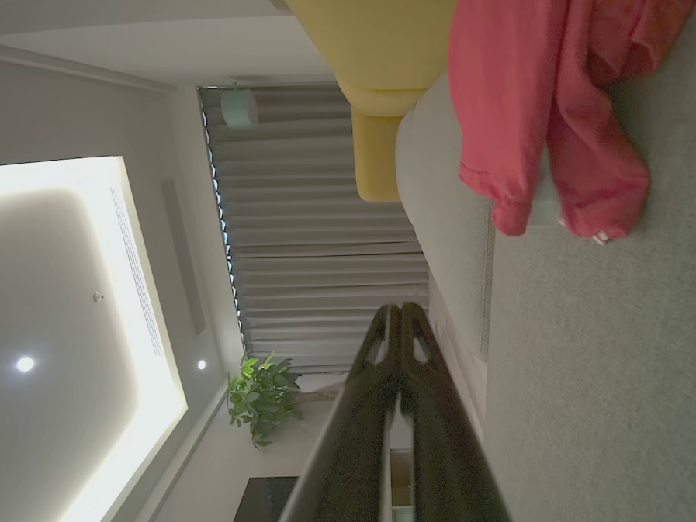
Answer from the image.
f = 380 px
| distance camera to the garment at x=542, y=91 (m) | 0.154 |
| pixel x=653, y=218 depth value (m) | 0.142 |
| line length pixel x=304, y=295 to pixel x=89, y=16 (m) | 2.766 |
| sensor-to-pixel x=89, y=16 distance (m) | 1.681 |
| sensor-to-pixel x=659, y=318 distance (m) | 0.138 |
